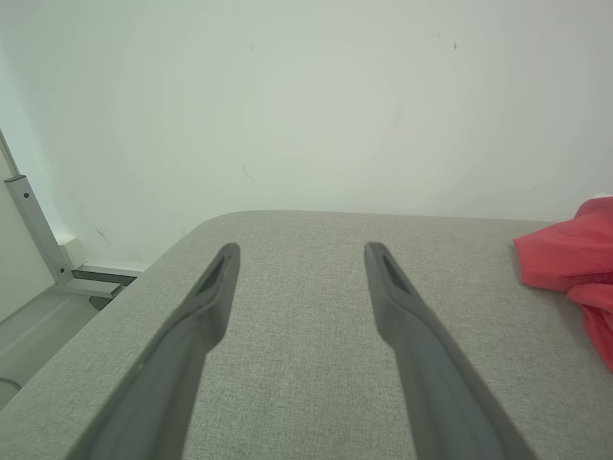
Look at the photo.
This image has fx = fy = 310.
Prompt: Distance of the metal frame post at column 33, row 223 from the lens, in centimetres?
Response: 73.7 cm.

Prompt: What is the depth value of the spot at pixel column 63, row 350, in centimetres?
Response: 28.8 cm.

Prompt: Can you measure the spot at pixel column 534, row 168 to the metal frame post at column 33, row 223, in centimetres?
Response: 113.0 cm.

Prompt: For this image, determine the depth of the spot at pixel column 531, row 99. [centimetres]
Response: 54.6 cm.

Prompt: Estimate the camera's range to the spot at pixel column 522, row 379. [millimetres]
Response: 221 mm.

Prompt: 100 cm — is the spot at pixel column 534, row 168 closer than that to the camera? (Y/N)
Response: Y.

